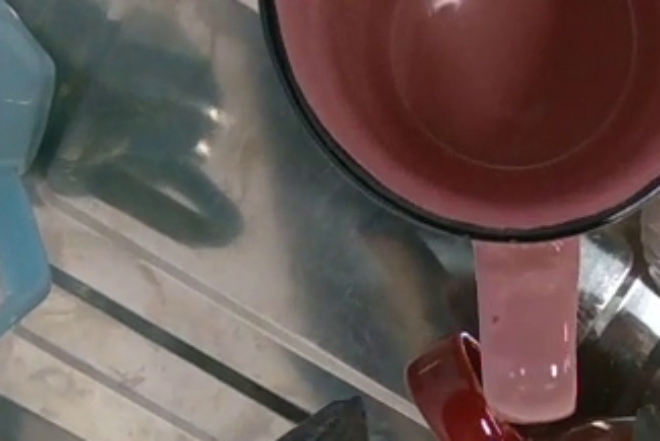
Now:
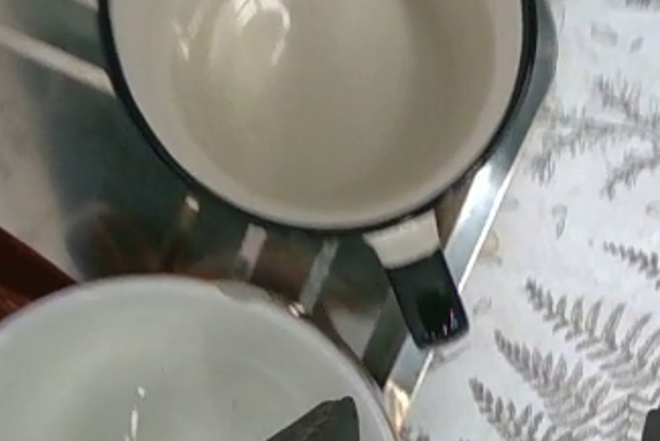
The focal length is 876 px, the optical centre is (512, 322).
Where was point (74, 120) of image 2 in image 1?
hidden
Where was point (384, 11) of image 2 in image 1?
out of view
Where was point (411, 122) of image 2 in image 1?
out of view
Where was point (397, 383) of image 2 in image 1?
out of view
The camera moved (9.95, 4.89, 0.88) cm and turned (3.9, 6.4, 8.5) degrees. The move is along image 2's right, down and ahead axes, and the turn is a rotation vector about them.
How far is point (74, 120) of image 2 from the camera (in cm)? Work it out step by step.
Same point in image 1: hidden, so can't triangulate
Estimated depth ≈ 26.3 cm
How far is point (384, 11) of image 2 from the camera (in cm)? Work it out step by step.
Same point in image 1: out of view, so can't triangulate
Estimated depth ≈ 26.7 cm
